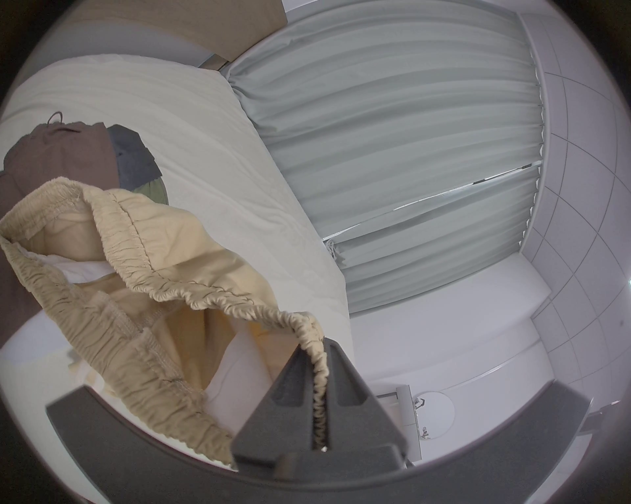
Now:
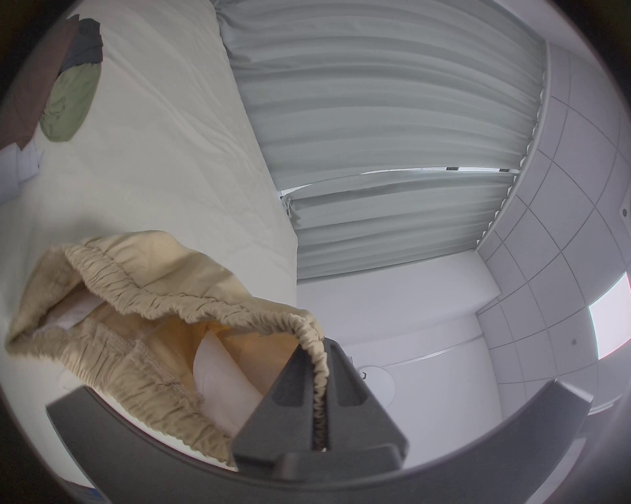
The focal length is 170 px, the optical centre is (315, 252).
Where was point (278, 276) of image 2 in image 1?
[336, 319]
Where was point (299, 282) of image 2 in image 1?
[351, 315]
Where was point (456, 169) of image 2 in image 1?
[483, 181]
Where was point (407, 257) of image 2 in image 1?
[453, 275]
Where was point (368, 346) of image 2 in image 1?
[425, 372]
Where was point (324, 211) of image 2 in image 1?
[366, 249]
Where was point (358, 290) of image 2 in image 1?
[409, 317]
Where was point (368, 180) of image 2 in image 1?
[403, 213]
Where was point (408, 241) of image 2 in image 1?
[451, 260]
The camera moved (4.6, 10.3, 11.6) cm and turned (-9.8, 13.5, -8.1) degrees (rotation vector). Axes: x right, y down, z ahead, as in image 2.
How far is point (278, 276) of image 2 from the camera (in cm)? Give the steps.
In image 1: (336, 319)
Lens distortion: small
Corrected for the turn = (336, 319) rotated by (9.8, -13.5, 8.1) degrees = (289, 287)
Parallax in x = 289 - 278 = 11 px
Pixels from centre = 289 - 315 = -26 px
Depth = (focal length * move right - pixels from centre * move ahead) / parallax = (170 * 4.6 - (-26) * 11.6) / 11 = (782 - (-301.6)) / 11 = 1083.6 / 11 = 98.5 cm
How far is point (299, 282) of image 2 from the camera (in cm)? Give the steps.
In image 1: (351, 315)
Lens distortion: small
Corrected for the turn = (351, 315) rotated by (9.8, -13.5, 8.1) degrees = (303, 284)
Parallax in x = 303 - 299 = 4 px, too small to triangulate
Depth by eye: about 229.4 cm
